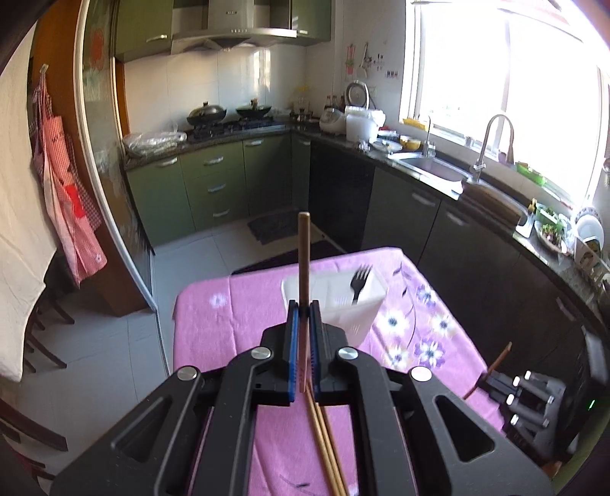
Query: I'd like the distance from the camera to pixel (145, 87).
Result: Approximately 1256 mm
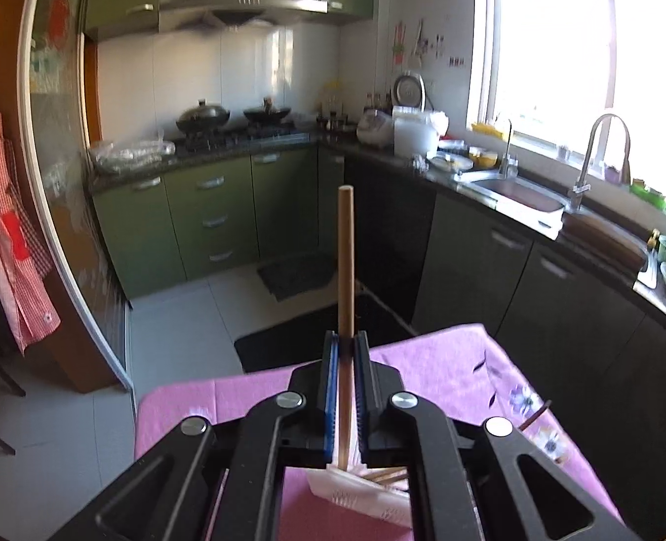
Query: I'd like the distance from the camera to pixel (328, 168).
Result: Approximately 1603 mm
